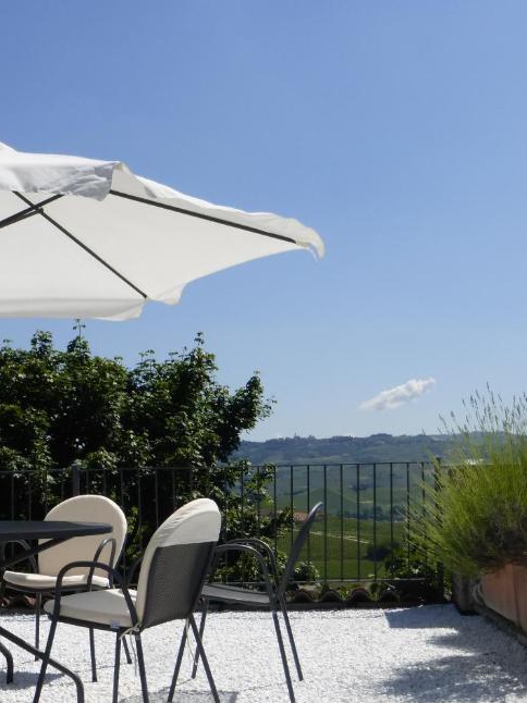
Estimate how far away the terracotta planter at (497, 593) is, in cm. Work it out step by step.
Edges: (509, 565), (515, 623)
Actual size ≈ 36.5 cm
Size in pixels = √((515 − 509)² + (623 − 565)²) = 58 px
Focal length ≈ 910 px
Distance = focal length × actual size ÷ size in pixels = 910 × 36.5 ÷ 58 = 572.7 cm
